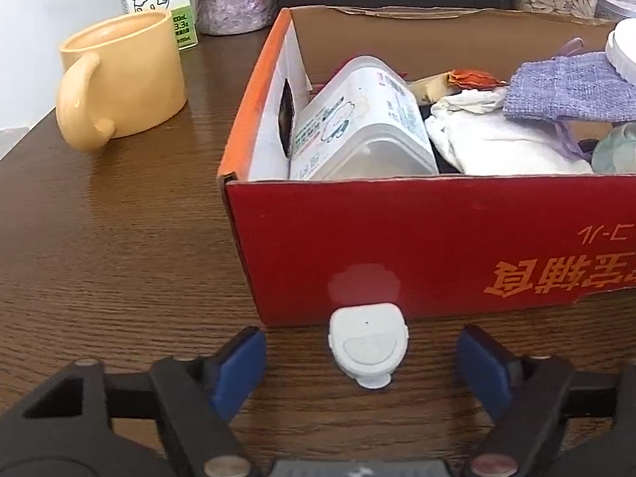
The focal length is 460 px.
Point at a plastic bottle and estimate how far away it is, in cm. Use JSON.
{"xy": [365, 127], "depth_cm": 16.8}
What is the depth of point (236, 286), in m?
0.193
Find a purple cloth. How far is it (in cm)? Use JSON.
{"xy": [633, 102], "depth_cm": 17.1}
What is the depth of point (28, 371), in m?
0.152
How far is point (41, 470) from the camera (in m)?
0.047
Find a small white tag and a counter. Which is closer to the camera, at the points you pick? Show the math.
Small white tag: pixel (368, 349), depth: about 15.4 cm
Counter: pixel (78, 279), depth: about 19.5 cm
Depths: 15.4 < 19.5
Answer: small white tag
